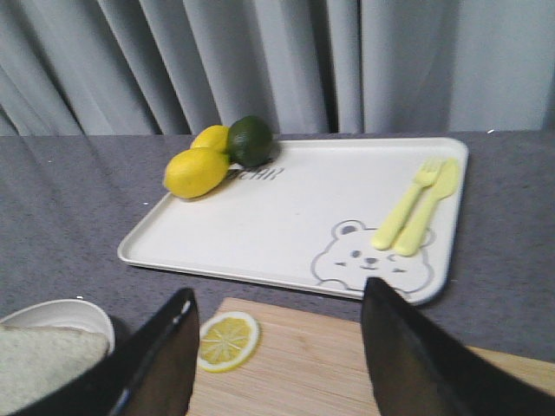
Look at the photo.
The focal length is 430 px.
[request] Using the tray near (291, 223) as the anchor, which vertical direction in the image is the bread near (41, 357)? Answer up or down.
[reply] down
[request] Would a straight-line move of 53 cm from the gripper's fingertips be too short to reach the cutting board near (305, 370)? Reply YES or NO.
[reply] NO
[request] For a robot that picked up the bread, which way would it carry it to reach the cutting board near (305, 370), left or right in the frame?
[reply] right
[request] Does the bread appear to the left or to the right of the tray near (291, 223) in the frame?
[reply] left
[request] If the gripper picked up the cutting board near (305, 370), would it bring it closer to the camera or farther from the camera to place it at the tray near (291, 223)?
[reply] farther
